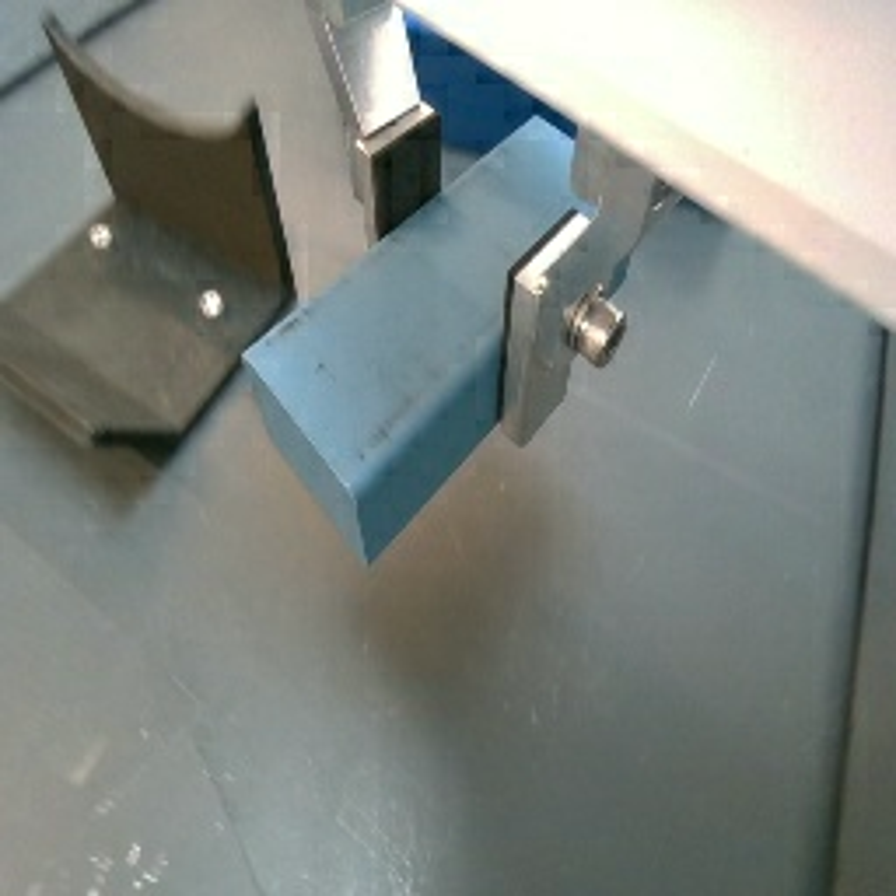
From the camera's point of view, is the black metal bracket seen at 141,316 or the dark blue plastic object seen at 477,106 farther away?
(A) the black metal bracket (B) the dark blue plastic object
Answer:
B
